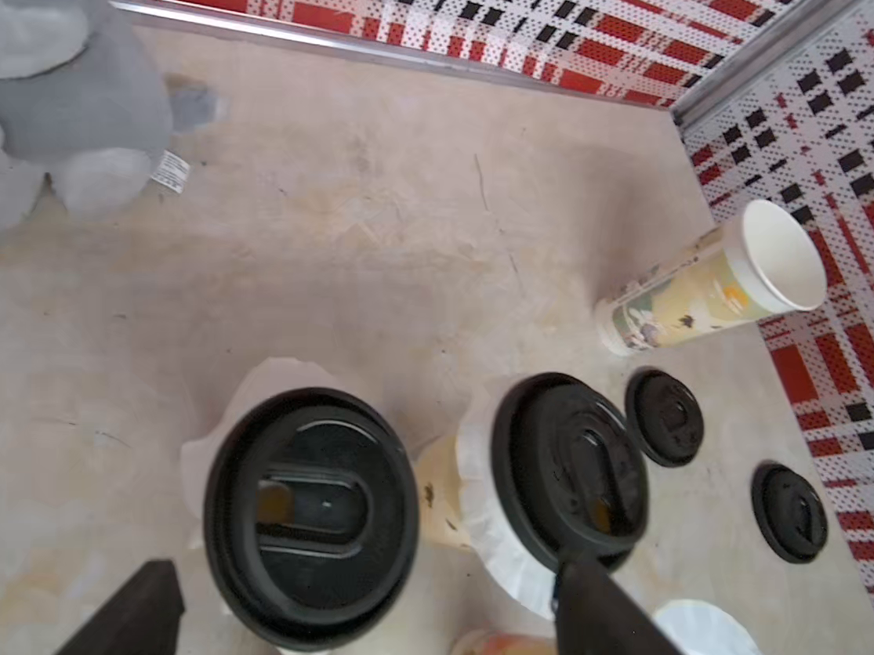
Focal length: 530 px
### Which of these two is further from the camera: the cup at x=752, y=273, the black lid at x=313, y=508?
the cup

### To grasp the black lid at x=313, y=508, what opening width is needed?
8.1 centimetres

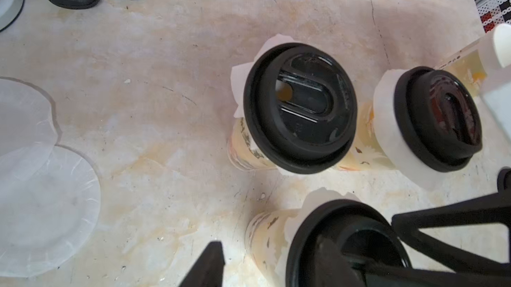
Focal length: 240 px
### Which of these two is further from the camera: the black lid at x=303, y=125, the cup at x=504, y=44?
the cup

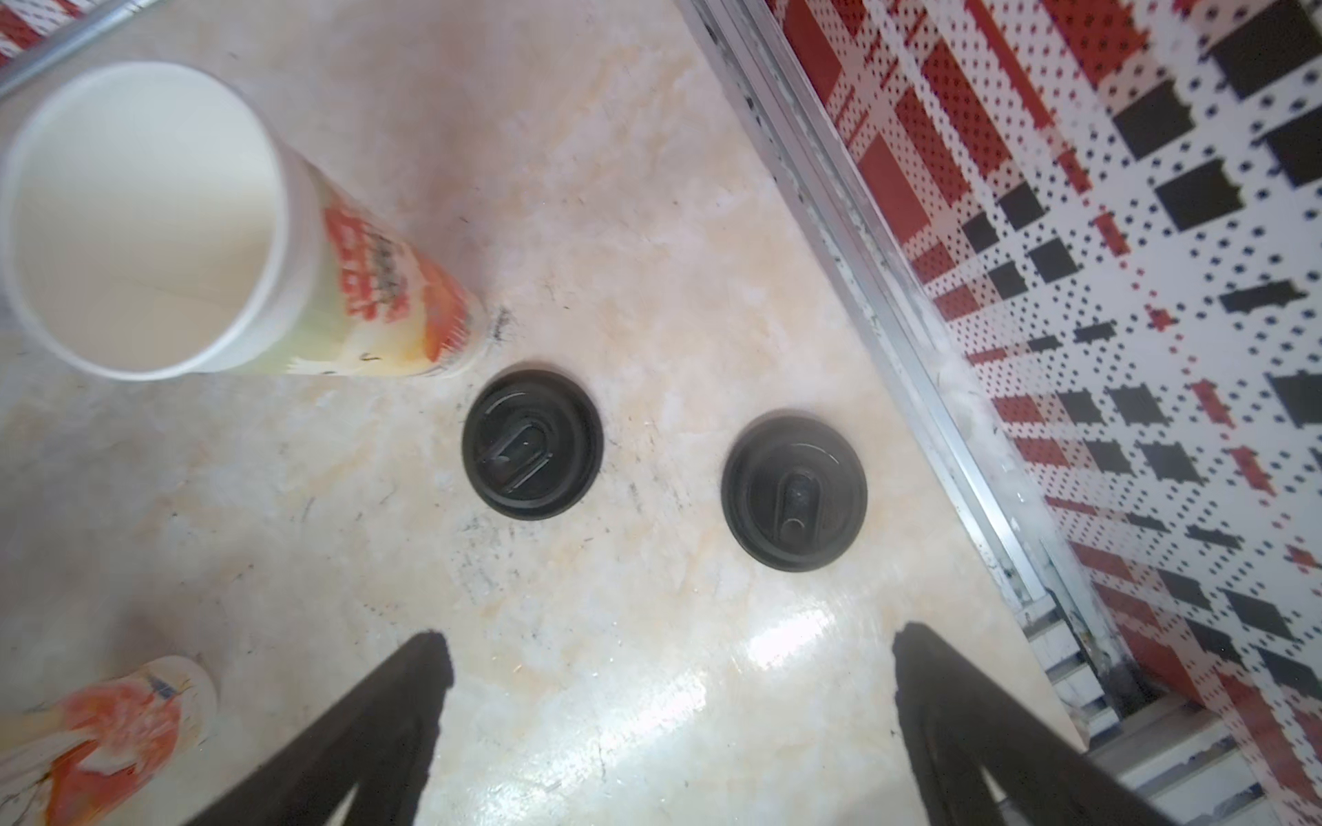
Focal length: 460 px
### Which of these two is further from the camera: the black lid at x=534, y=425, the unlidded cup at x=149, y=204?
the black lid

